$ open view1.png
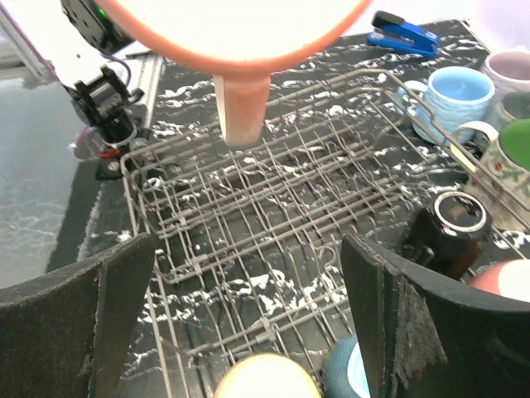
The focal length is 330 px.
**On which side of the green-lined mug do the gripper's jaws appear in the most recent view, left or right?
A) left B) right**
A) left

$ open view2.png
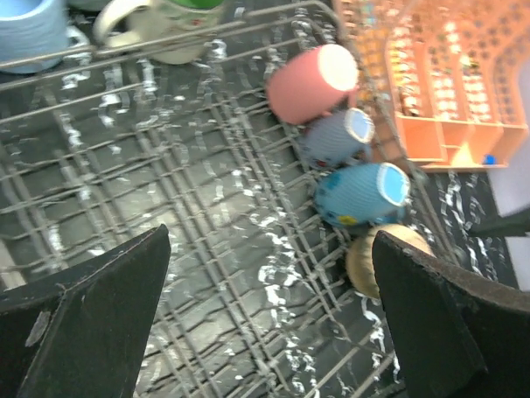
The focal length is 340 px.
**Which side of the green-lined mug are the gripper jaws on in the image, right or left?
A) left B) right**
B) right

